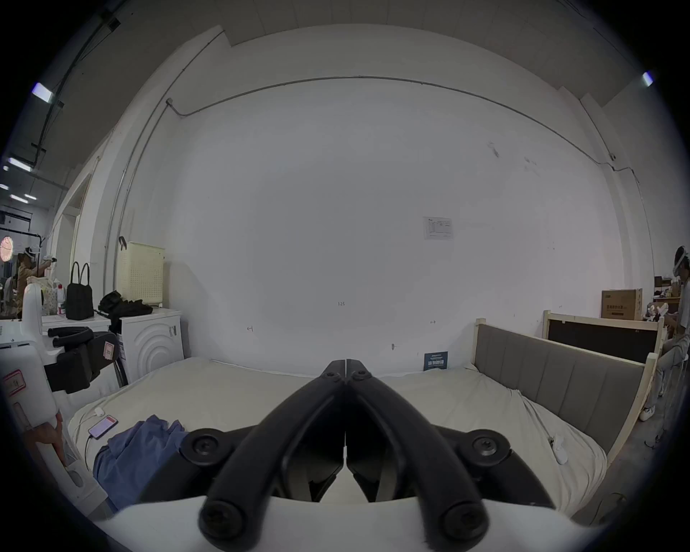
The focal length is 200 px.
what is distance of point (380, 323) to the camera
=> Roughly 4.2 feet
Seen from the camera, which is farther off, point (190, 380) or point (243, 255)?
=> Point (243, 255)
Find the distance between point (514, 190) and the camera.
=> Roughly 4.2 feet
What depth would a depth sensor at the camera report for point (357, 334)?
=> Roughly 4.2 feet
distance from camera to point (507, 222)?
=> Roughly 4.2 feet
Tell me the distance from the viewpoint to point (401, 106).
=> Roughly 4.6 feet
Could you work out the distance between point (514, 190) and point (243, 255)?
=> Roughly 7.6 feet
